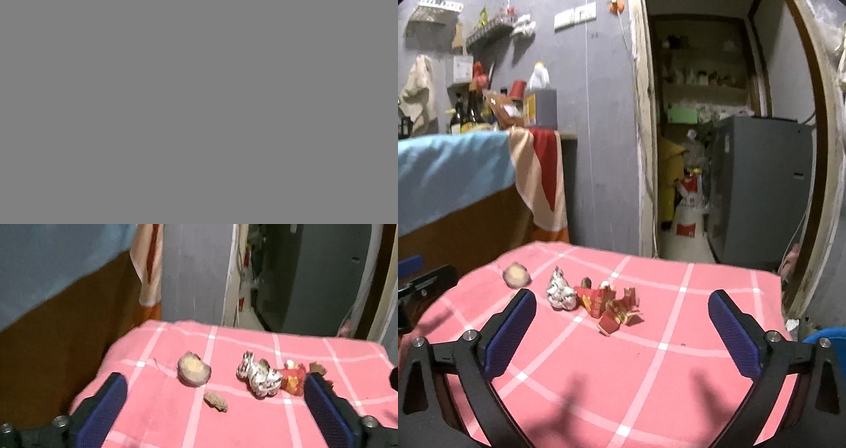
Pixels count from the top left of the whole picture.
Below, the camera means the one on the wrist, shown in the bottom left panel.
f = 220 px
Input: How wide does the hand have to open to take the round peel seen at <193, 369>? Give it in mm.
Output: Looks like 41 mm.
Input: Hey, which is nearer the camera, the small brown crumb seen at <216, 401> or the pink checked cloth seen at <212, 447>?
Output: The pink checked cloth, I think.
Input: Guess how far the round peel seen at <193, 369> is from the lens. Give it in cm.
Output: Roughly 24.0 cm.
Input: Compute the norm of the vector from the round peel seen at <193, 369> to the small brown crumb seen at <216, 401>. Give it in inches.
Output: The distance is about 1.8 in.
